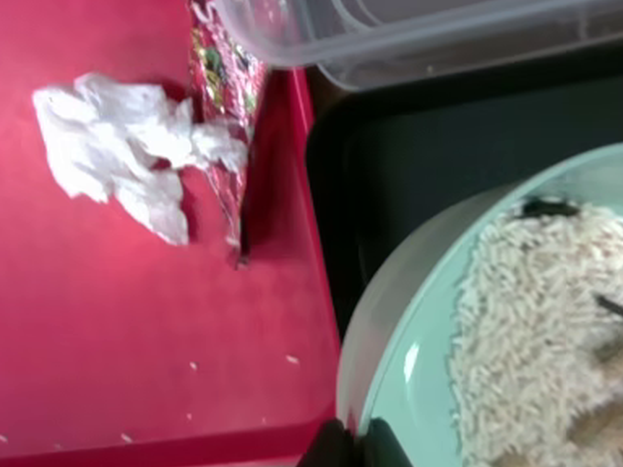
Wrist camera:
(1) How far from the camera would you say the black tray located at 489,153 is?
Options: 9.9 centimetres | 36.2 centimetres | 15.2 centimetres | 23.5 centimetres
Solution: 23.5 centimetres
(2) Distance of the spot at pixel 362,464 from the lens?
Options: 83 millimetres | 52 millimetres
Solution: 83 millimetres
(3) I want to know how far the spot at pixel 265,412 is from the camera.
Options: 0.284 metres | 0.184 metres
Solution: 0.284 metres
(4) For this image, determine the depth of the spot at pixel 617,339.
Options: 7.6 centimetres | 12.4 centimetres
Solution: 12.4 centimetres
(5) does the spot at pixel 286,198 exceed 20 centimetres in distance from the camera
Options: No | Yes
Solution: Yes
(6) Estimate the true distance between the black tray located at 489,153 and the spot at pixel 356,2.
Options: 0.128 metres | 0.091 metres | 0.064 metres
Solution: 0.091 metres
